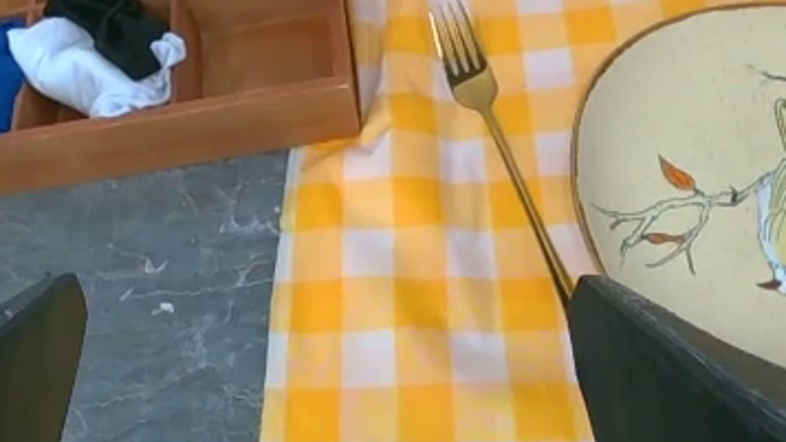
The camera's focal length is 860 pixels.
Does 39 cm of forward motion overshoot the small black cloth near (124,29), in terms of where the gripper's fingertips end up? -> Yes.
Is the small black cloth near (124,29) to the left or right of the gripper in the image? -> left
